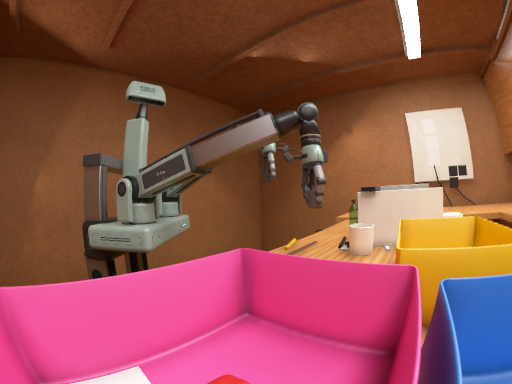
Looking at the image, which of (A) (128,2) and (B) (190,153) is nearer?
(B) (190,153)

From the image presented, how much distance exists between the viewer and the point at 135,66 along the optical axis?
5.596 ft

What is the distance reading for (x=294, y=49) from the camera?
171.7 cm

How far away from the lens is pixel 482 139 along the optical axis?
1340mm

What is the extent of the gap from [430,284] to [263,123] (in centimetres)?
54.1

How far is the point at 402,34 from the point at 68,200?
11.238 feet

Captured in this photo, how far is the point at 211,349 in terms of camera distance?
22.4 cm

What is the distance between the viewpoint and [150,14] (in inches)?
41.90

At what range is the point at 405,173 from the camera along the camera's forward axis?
206.5 centimetres

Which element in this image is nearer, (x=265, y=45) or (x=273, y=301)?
(x=273, y=301)

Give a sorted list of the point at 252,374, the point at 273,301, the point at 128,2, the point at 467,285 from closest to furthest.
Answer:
the point at 467,285, the point at 252,374, the point at 273,301, the point at 128,2

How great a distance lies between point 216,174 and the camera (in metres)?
2.832

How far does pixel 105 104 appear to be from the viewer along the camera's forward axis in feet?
5.429

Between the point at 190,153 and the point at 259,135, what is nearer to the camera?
the point at 259,135

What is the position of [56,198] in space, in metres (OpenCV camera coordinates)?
(-1.829, 0.060, 1.287)

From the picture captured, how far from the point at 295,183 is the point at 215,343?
115.93 inches

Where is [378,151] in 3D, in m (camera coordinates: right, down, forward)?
(1.547, -0.511, 2.286)

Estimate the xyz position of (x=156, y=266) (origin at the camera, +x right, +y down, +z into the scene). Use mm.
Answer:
(-1123, 841, 2065)

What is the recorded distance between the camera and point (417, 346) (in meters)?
0.063

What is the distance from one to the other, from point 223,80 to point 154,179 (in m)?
2.112

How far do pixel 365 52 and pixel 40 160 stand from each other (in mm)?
3347

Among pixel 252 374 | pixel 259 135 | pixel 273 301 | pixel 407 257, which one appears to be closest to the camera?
pixel 252 374

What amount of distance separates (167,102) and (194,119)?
1.458 ft
